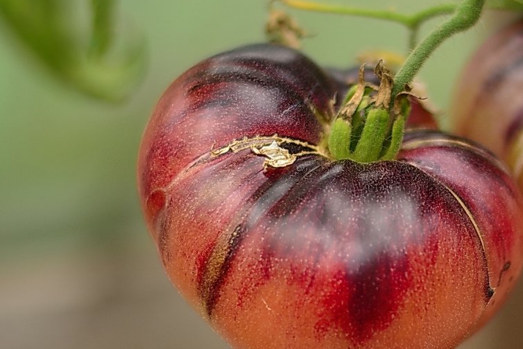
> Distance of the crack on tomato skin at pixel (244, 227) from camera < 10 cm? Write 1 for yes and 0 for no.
0
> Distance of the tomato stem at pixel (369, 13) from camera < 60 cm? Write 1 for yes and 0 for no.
1
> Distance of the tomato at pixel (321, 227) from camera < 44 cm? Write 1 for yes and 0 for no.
1
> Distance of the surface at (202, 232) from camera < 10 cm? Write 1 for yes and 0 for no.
0
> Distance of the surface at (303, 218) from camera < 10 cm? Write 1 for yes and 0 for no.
0
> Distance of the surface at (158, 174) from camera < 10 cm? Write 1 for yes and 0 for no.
0
